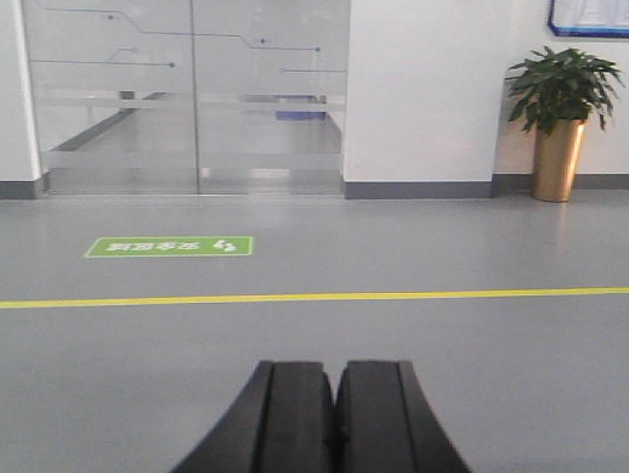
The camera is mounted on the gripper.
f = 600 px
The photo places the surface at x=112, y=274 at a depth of 2.50 m.
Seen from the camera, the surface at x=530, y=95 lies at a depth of 3.54 m.
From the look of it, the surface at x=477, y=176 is 3.69 m from the camera.
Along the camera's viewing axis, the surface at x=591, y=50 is 3.73 m out.
